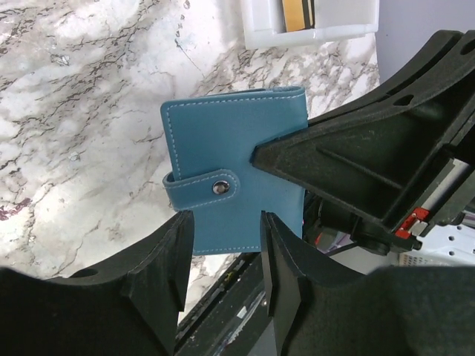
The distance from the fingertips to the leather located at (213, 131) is 1.8 inches.
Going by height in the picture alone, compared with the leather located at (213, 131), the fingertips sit lower.
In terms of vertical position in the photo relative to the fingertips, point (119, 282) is further down.
